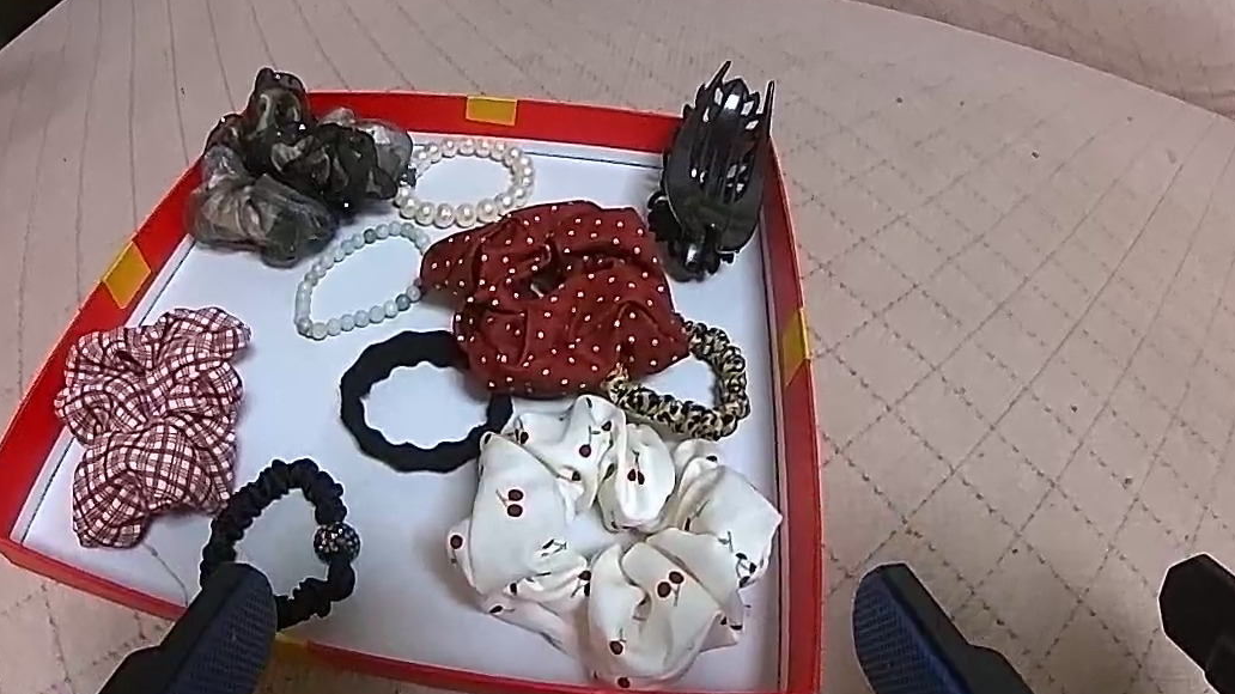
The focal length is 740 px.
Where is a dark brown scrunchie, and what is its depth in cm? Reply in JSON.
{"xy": [561, 294], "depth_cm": 23.5}
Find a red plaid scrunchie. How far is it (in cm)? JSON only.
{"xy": [150, 397], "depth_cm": 20.7}
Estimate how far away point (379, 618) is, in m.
0.194
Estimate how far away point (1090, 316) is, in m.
0.297
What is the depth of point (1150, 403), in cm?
26.1
